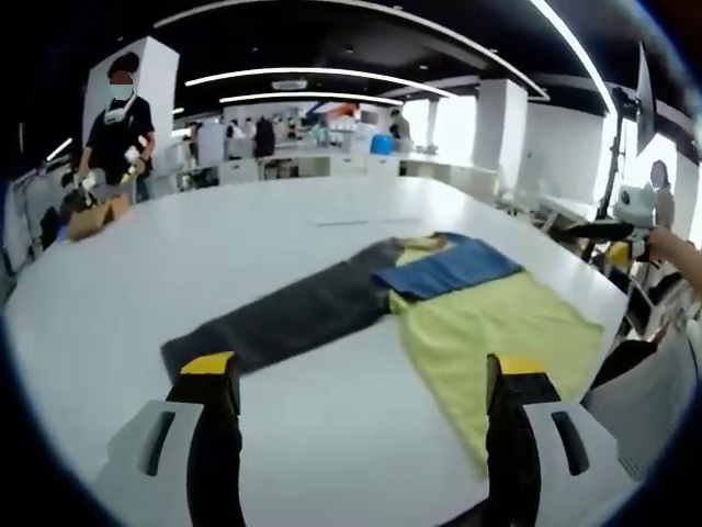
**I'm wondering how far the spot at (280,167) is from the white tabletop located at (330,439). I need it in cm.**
approximately 504 cm

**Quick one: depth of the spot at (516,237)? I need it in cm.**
approximately 58 cm

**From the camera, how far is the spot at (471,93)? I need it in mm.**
approximately 4052 mm

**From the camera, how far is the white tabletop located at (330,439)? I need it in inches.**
approximately 6 in

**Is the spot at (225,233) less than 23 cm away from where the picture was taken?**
no

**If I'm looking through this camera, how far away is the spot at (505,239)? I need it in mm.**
approximately 561 mm

